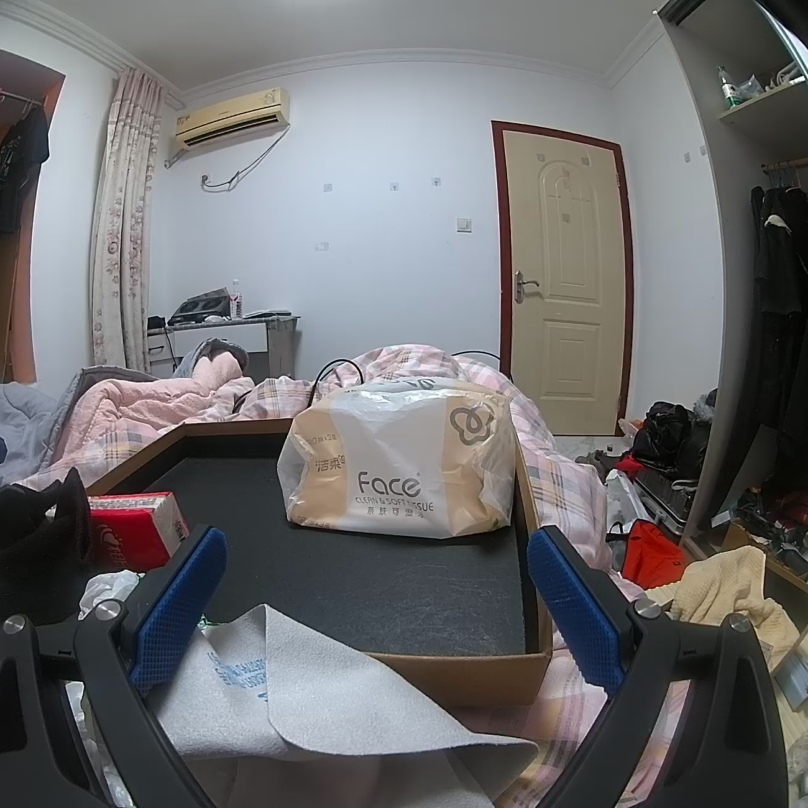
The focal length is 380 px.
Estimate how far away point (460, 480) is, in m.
0.200
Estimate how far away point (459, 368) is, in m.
0.606
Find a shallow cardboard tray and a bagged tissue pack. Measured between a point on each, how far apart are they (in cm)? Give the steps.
Shallow cardboard tray: at (454, 613), depth ≈ 15.3 cm
Bagged tissue pack: at (398, 455), depth ≈ 21.0 cm
Difference in the image plane ≈ 7.0 cm
Depth difference = 21.0 - 15.3 = 5.7 cm
Total distance = √(difference in the image plane² + depth difference²) = √(7.0² + 5.7²) = 9.0 cm
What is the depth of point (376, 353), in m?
0.748
